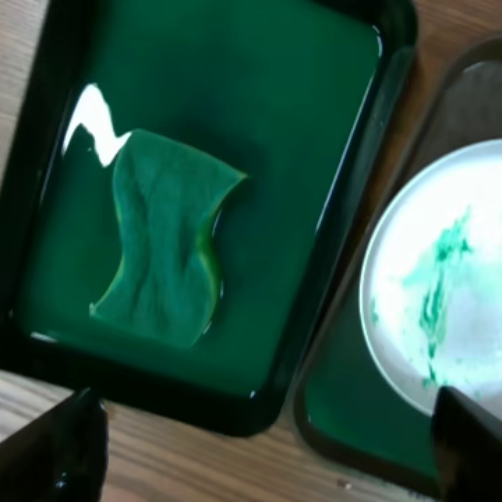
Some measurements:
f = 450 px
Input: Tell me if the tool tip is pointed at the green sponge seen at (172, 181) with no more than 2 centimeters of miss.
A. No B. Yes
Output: A
